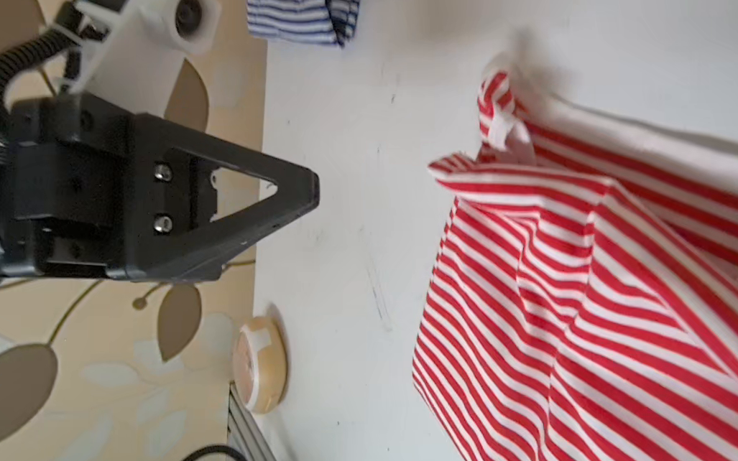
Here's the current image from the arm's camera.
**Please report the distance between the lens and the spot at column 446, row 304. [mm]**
280 mm from the camera.

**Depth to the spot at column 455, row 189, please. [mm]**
Somewhere near 254 mm.

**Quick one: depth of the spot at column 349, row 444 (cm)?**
That's 45.2 cm.

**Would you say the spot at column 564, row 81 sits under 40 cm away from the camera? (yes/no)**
yes

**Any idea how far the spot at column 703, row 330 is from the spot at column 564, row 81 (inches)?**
Around 5.3 in.

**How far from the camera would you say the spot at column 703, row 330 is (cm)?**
Close to 14.5 cm.

